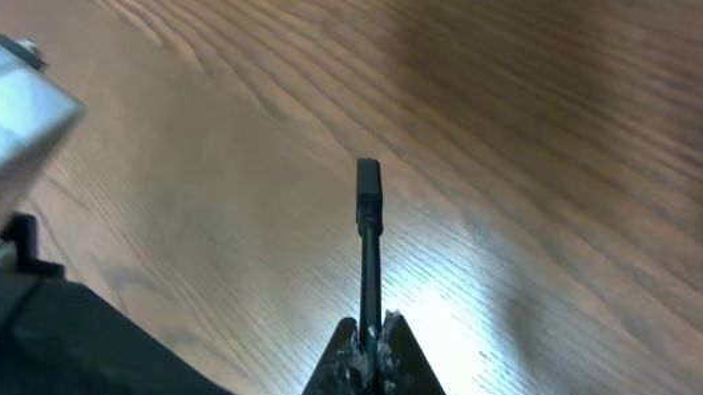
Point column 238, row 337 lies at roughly 330 millimeters from the camera.
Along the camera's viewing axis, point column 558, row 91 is 219 millimeters out.
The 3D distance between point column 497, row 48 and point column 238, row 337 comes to 269 millimeters.
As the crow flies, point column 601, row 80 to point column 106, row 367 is 232 millimeters.
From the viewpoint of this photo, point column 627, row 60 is 204 millimeters away.
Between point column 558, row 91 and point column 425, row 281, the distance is 127 millimeters.
